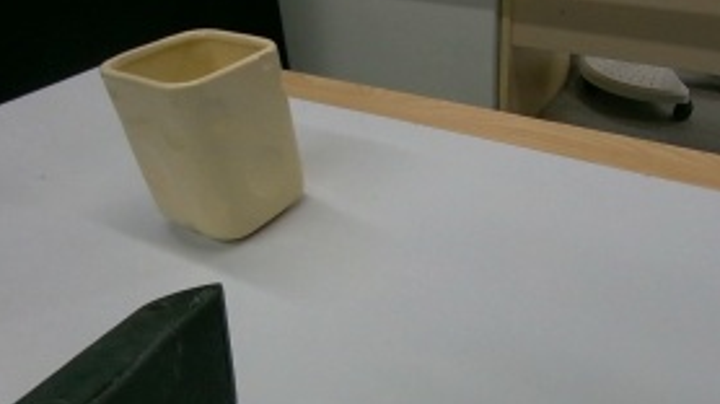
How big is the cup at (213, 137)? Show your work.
True span ~ 13.8 cm
Edges: (179, 34), (246, 235)
Span in the image = sqrt((246 - 179)**2 + (235 - 34)**2) = 212 px
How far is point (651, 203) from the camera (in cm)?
38.8
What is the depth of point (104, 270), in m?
0.350
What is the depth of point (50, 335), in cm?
30.6
